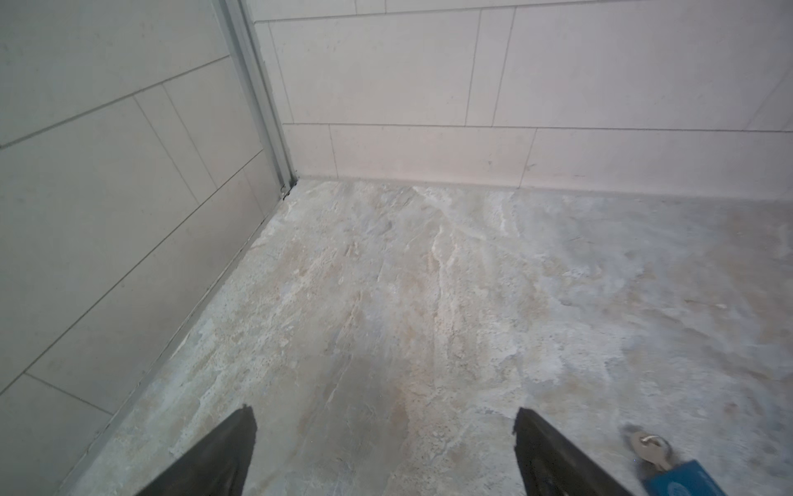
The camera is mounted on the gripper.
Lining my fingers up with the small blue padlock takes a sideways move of 0.186 m to the right.
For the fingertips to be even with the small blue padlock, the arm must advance 0.032 m.
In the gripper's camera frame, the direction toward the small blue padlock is down.
